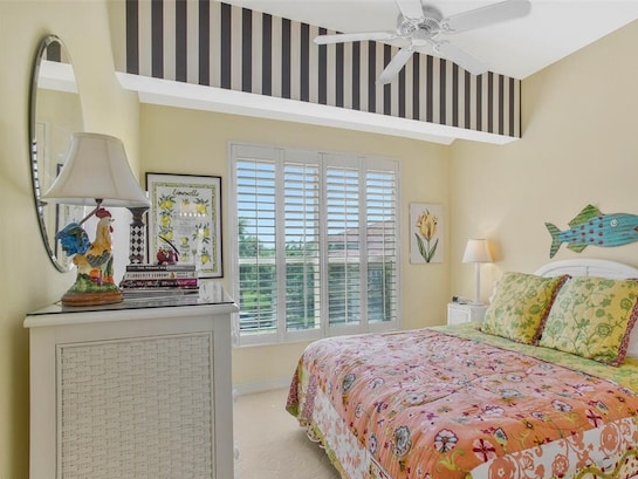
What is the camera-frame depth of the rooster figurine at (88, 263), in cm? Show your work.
Edges: (99, 208), (112, 304)
Real size parallel to the image plane ~ 30.8 cm
Apparent size = sqrt((112 - 99)**2 + (304 - 208)**2) = 97 px
Focal length ~ 380 px
Distance = focal length * real size / apparent size = 380 * 30.8 / 97 = 120.7 cm
